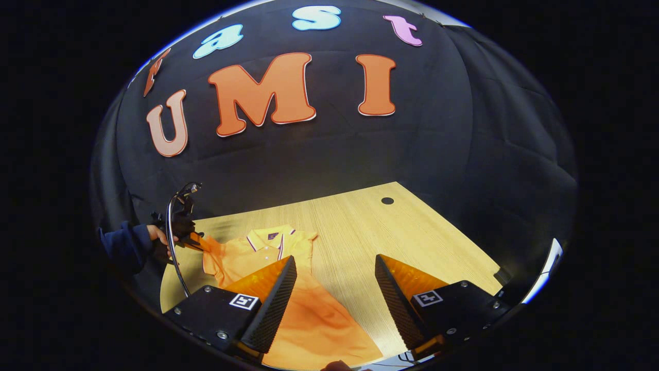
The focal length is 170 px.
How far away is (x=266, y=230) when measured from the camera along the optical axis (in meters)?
0.547

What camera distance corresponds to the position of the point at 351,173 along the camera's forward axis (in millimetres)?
673

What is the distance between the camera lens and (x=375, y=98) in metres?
0.494

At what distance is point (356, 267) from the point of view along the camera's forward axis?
1.159 ft

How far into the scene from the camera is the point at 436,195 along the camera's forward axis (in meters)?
0.855

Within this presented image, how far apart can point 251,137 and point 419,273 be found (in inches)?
22.83

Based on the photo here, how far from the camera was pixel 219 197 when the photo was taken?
0.591m

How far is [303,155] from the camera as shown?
22.75 inches

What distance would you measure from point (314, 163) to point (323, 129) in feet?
0.491

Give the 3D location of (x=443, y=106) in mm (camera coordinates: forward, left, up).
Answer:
(546, -527, 439)

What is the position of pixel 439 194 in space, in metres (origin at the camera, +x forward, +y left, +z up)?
(0.850, -0.658, -0.028)

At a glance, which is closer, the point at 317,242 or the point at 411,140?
the point at 317,242

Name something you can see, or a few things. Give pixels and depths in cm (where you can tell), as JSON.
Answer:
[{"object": "shirt", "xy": [257, 252], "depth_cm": 44.6}, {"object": "thin cable", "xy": [173, 256]}]

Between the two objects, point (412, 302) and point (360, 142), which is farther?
point (360, 142)

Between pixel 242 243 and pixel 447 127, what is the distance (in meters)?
1.043

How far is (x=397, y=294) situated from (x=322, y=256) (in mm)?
351

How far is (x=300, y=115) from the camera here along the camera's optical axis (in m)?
0.483

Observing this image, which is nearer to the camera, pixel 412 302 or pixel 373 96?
pixel 412 302
